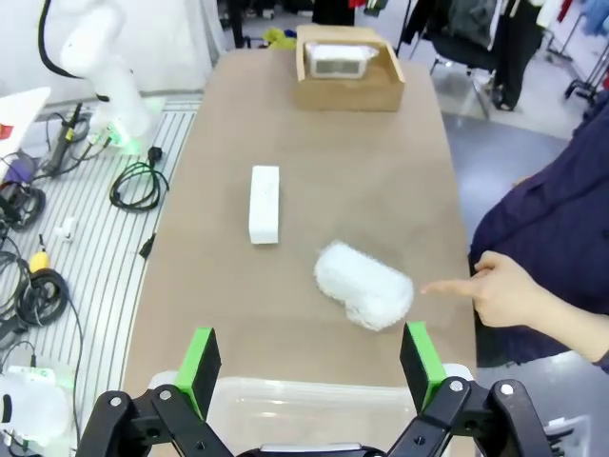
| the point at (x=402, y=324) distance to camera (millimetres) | 554 |
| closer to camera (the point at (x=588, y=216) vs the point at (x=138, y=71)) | point at (x=588, y=216) |
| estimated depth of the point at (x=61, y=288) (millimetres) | 673 |
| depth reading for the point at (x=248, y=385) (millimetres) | 419 |
